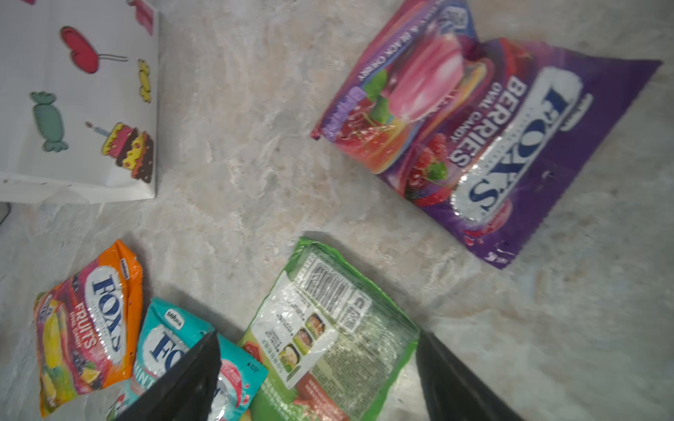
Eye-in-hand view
(1) What distance is the point at [420, 215] from the camera at? Use mm. Roughly is fine. Return JSON.
Solution: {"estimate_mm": 191}
(2) Estimate depth: the green packet seen at [329, 329]. Use mm. Roughly is fine. Return JSON.
Solution: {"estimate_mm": 190}
(3) What is the distance between the point at [297, 20] and the green packet seen at [329, 329], measured point to point? Use mm. Roughly is fine. Return JSON.
Solution: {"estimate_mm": 263}
(4) How far does the point at [441, 182] sit from the point at [298, 209]? Use mm. Roughly is fine. Return JSON.
Solution: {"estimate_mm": 116}
(5) From the camera's point of view, is the point at [298, 209] or the point at [441, 182] farther away? Return JSON.
Solution: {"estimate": "point at [298, 209]"}
(6) Along the viewing direction, how far away is the point at [297, 20]? Use mm. Roughly is fine. Return JSON.
Solution: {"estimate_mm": 224}
